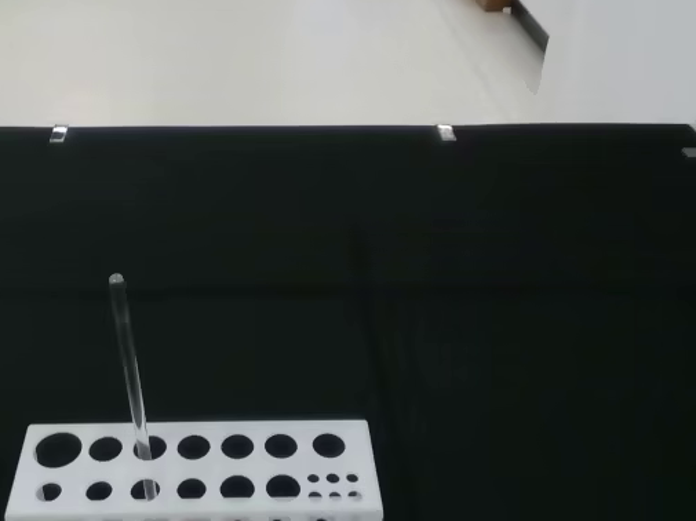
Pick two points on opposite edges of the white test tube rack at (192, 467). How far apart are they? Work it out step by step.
True size ~ 22.6 cm
Opposite edges: (17, 470), (375, 470)
Size in pixels = 375 - 17 = 358 px
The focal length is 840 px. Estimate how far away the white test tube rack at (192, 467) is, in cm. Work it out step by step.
Distance from the camera = focal length * true size / size in pixels = 840 * 22.6 / 358 = 53.0 cm
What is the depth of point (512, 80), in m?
2.873
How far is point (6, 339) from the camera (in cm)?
75.2
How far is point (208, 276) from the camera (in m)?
0.836
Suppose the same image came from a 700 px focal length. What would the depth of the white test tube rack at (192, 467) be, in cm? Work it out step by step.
Distance from the camera = focal length * true size / size in pixels = 700 * 22.6 / 358 = 44.2 cm
